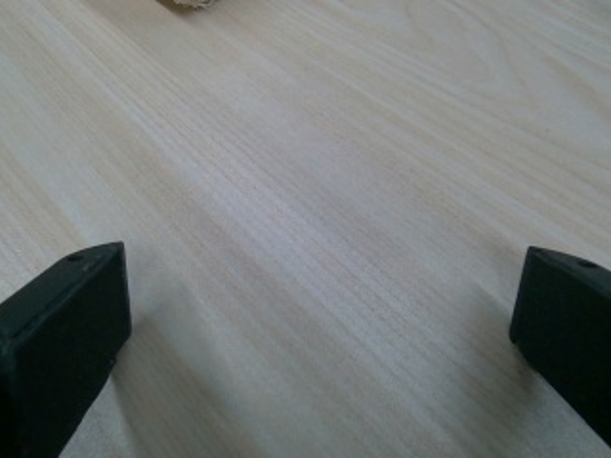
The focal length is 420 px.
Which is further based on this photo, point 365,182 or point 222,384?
point 365,182

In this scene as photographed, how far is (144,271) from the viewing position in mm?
104

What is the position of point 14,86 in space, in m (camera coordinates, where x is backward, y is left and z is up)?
(-0.130, 0.096, 0.047)

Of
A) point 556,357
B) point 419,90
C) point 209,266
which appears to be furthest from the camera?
point 419,90

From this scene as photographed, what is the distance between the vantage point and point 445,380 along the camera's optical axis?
0.096 meters

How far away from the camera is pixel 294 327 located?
10.0 centimetres

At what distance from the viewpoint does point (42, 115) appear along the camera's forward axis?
125 millimetres

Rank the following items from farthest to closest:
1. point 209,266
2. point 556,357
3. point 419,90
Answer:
point 419,90
point 209,266
point 556,357

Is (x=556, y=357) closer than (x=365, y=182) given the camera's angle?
Yes

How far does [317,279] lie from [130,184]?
59 millimetres

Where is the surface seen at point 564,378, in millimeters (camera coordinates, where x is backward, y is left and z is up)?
(-76, -45, -26)

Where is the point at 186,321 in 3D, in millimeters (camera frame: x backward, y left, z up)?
(-98, 29, -22)

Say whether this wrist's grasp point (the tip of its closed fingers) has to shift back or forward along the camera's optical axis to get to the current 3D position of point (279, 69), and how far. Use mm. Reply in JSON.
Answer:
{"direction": "forward", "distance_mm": 26}

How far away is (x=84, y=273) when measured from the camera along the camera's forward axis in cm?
6.8

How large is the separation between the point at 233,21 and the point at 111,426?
134 millimetres

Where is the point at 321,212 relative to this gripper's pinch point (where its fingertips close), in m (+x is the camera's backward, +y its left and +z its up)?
(-0.001, -0.003, 0.011)

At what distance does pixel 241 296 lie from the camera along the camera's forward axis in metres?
0.102

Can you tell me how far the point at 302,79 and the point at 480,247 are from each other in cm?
7.6

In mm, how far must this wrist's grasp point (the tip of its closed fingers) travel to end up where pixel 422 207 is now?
34

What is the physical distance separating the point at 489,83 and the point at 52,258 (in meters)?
0.143

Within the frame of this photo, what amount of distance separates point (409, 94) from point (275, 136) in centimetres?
4.6

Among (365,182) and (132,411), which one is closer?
(132,411)

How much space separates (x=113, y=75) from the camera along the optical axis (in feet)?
0.440

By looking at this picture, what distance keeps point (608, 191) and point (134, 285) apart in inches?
5.21

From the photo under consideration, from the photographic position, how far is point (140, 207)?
4.40 inches

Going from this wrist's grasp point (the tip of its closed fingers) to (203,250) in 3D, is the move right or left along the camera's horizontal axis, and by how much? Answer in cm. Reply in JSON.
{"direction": "left", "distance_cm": 2.8}

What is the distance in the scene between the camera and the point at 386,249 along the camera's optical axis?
0.110 m
